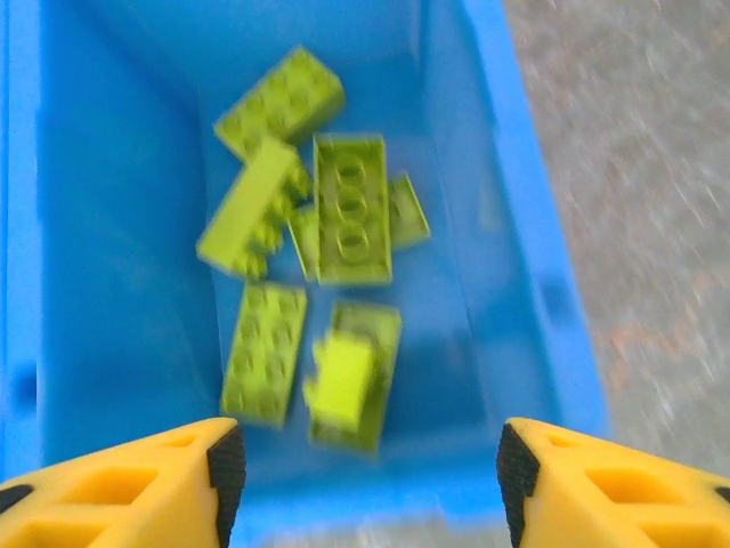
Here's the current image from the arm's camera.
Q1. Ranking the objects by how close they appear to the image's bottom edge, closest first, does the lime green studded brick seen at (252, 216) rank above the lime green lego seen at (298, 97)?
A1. yes

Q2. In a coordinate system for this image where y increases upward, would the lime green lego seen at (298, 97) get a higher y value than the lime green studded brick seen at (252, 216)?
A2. yes

